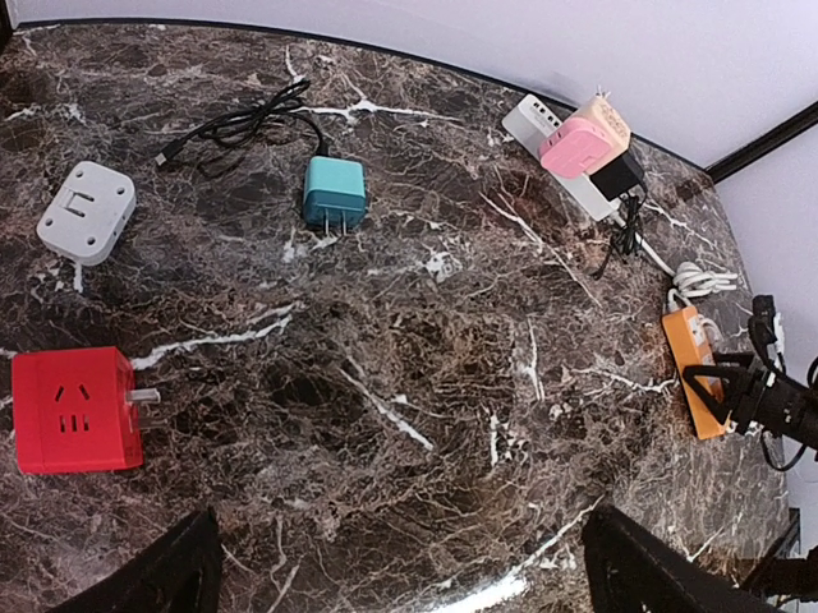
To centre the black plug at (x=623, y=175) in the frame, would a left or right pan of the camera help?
right
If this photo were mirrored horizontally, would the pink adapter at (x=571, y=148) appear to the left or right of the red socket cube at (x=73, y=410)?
left
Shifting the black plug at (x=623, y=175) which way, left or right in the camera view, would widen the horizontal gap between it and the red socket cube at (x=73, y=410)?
right
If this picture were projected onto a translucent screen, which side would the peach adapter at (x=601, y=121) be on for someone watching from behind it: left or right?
left
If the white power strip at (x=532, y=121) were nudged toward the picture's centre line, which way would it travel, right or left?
left
